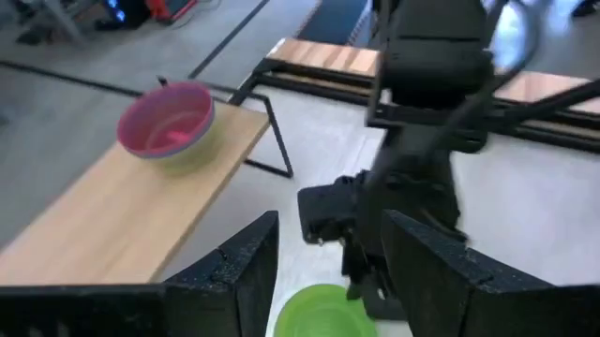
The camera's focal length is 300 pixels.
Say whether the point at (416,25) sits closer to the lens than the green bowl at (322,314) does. Yes.
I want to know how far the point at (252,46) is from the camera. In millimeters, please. 2415mm.
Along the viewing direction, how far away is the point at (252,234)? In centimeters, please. 8.4cm.
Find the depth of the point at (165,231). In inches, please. 13.7in.
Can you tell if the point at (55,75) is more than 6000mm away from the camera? No.
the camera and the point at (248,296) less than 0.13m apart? Yes.
